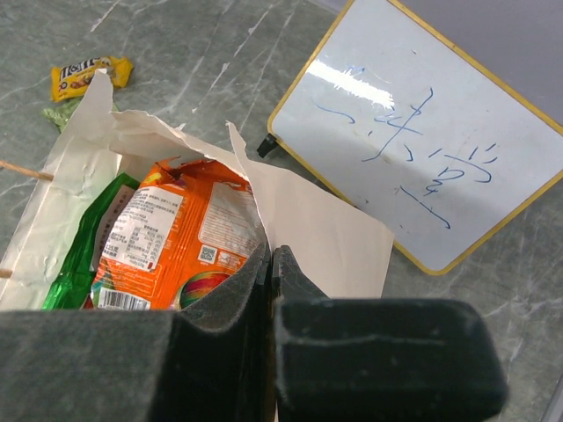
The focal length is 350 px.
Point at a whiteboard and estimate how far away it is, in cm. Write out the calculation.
Pixel: (396, 122)
Edges: (308, 64), (514, 214)
Apparent span = √((514 - 308)² + (214 - 64)²) = 255 px
True span ≈ 29.5 cm
Distance = focal length · true span / apparent span = 350 · 29.5 / 255 = 40.5 cm
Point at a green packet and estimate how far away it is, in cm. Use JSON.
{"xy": [69, 290], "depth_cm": 25.6}
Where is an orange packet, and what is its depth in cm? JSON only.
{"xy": [188, 229], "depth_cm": 25.7}
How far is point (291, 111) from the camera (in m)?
0.446
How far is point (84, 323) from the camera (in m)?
0.033
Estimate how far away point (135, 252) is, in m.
0.243
